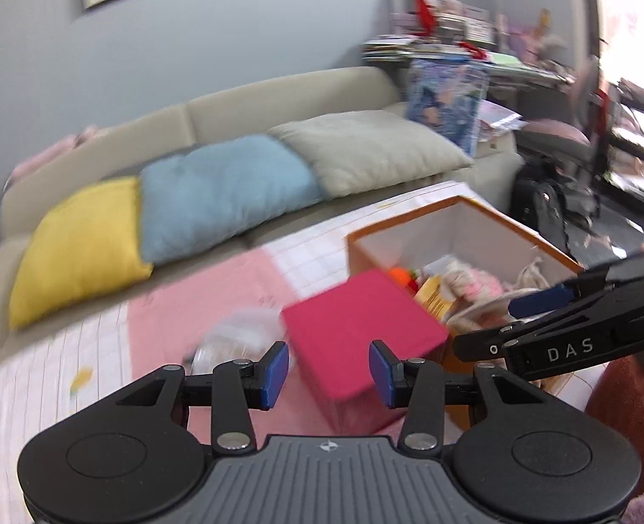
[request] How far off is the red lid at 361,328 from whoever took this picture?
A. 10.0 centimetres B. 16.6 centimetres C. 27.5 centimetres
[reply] C
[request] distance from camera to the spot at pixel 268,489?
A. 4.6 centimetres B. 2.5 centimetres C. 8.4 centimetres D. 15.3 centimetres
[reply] A
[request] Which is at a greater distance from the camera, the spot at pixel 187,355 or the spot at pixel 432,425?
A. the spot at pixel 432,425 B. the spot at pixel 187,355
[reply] B
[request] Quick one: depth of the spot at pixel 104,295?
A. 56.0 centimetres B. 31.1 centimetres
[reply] A
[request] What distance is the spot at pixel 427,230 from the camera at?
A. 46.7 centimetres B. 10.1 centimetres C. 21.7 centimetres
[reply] A
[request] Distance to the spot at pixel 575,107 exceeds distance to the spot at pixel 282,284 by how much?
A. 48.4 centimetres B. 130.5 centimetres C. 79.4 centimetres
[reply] A
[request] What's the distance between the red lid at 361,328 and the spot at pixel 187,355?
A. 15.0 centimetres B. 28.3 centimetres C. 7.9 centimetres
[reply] B
